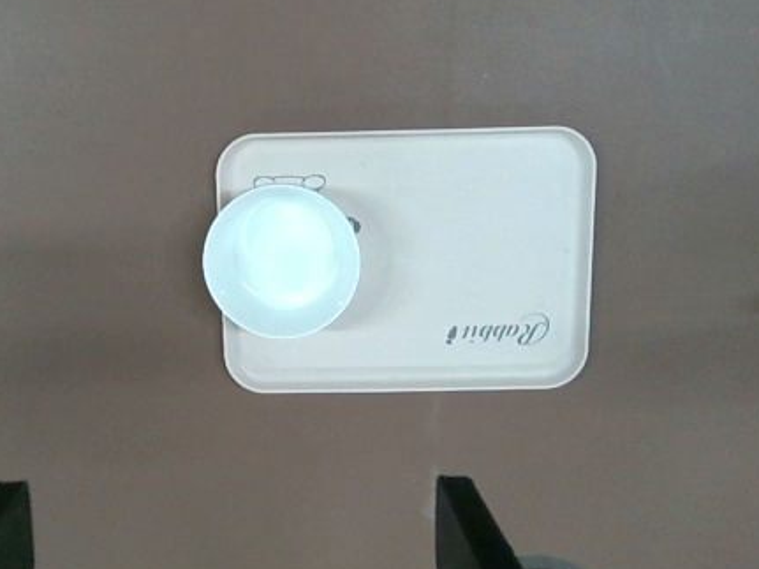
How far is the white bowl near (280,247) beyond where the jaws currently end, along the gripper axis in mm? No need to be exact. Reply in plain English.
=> In the pointing direction, the distance still to close between the jaws and the white bowl near (280,247) is 391 mm.
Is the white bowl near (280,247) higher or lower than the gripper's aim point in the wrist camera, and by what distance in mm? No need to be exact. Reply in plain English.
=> Looking through the wrist camera, the vertical separation between the gripper's forward line and the white bowl near (280,247) is 16 mm up.
